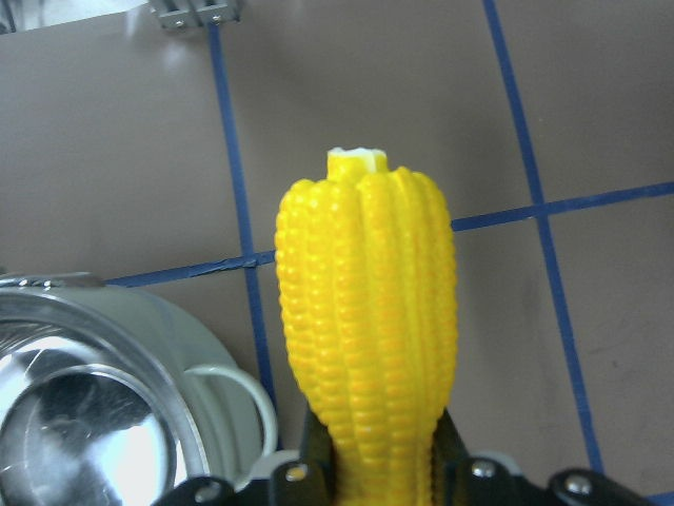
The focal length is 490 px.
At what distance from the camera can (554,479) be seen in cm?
10.8

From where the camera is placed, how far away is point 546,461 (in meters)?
0.38

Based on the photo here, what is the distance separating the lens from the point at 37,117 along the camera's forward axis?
0.42 m

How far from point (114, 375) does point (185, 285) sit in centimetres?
9.6

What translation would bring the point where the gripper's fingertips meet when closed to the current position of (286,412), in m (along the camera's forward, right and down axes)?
(0.227, -0.053, 0.067)

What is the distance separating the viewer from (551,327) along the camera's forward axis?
1.271 ft

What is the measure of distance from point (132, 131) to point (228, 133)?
8.2 centimetres

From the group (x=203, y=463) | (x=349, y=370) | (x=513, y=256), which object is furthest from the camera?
(x=513, y=256)

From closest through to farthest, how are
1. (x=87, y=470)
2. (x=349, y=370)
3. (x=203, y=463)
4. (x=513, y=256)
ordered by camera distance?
(x=349, y=370) → (x=203, y=463) → (x=87, y=470) → (x=513, y=256)

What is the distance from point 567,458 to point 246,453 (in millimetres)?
250

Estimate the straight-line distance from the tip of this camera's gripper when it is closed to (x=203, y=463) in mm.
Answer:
144

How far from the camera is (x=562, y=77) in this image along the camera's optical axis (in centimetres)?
40.7

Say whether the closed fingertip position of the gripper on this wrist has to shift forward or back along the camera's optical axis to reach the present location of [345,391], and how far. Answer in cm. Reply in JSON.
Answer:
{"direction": "back", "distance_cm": 3.2}

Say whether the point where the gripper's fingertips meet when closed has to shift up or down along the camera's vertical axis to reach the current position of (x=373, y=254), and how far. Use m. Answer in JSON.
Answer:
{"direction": "up", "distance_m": 0.058}

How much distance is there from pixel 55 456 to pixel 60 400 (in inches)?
1.57

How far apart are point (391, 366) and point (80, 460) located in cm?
31.1

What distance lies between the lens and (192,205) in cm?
40.6

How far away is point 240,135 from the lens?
0.41 metres

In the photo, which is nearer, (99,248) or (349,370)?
(349,370)

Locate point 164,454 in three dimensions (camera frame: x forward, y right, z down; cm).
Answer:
(33.5, -11.9, 13.7)

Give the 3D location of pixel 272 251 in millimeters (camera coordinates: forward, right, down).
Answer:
(401, -54, -3)

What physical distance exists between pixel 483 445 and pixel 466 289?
0.400 feet

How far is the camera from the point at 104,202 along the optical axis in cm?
40.9

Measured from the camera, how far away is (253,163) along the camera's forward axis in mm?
408

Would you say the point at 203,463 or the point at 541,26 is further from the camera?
the point at 541,26

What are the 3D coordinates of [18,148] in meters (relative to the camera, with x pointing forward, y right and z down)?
(0.416, -0.273, -0.091)

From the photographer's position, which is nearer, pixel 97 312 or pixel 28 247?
pixel 97 312
